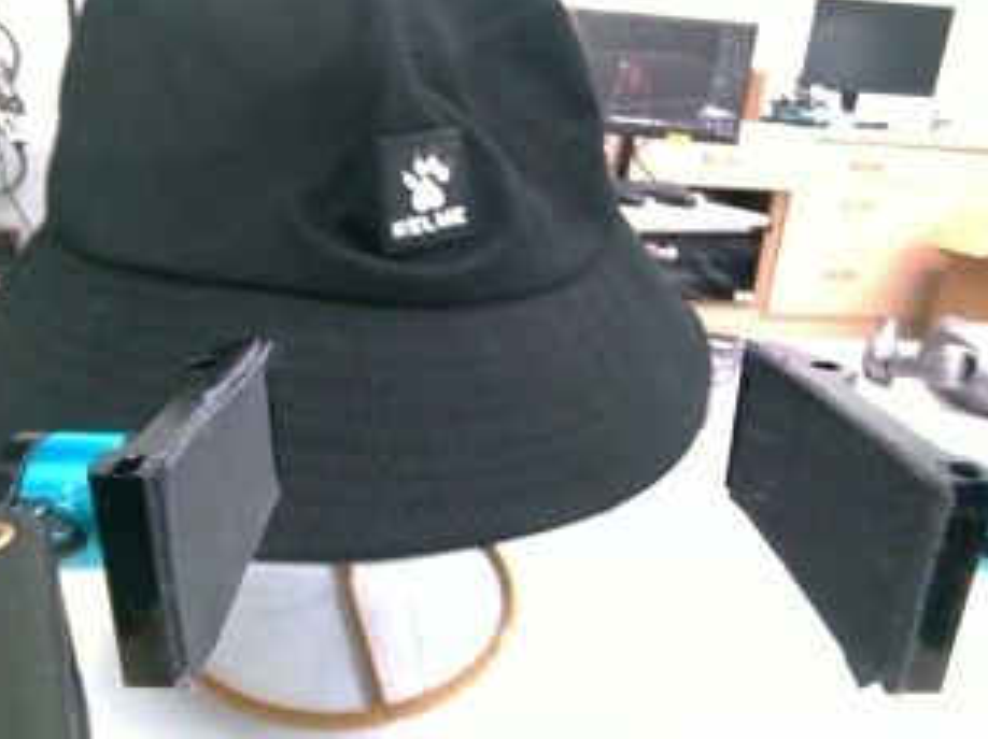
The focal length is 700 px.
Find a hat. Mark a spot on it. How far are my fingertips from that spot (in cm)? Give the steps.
Where the fingertips would meet: at (500, 391), depth: about 11.2 cm
Hat: at (327, 182), depth: about 18.9 cm
Forward = object depth - fingertip depth = 18.9 - 11.2 = 7.7 cm
Right of the fingertips: about -3.9 cm
Down from the fingertips: about -5.2 cm
Total distance = sqrt(forward^2 + right^2 + down^2) = sqrt(7.7^2 + (-3.9)^2 + (-5.2)^2) = 10.1 cm
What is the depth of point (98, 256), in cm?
20.2
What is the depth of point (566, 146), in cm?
25.4
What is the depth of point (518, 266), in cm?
20.8
